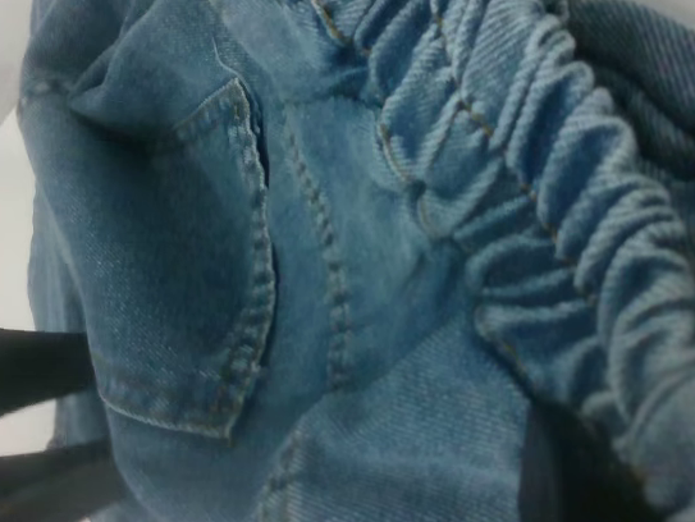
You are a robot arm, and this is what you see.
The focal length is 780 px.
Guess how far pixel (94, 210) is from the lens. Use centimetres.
The camera is 24.9 centimeters from pixel (94, 210).
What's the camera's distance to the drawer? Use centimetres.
I can't tell, because I don't see any drawer.
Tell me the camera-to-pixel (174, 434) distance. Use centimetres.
Roughly 21.6 centimeters from the viewpoint.
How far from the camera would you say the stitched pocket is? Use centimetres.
The camera is 23.9 centimeters from the stitched pocket.
